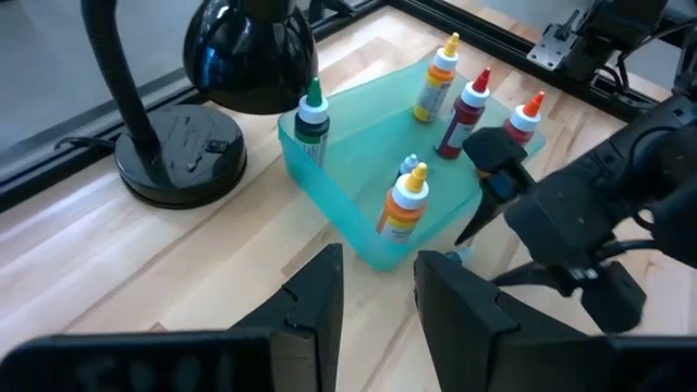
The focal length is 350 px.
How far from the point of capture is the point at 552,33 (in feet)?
2.123

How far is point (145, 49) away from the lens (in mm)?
1766

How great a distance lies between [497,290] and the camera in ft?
0.252

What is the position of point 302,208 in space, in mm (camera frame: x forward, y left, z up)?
(373, 52, -9)

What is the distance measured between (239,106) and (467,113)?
245 millimetres

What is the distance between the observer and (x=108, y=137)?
0.366 meters

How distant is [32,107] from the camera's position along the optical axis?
1480 millimetres

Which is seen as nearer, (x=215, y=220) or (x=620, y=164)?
(x=620, y=164)

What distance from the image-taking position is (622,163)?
0.767 feet

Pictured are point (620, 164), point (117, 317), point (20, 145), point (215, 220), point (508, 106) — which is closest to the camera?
point (620, 164)

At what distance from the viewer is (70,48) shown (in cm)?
173.3

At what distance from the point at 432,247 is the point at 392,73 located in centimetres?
21.9

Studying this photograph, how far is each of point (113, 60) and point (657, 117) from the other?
1.312 feet

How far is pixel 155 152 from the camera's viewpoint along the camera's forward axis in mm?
350

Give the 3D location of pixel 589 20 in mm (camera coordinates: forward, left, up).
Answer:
(514, -351, 264)

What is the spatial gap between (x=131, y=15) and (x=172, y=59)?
46.8 centimetres

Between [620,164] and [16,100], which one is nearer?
[620,164]

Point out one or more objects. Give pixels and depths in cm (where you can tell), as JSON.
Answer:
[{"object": "tray", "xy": [359, 212]}, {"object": "lamp", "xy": [245, 44], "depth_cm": 28.7}]
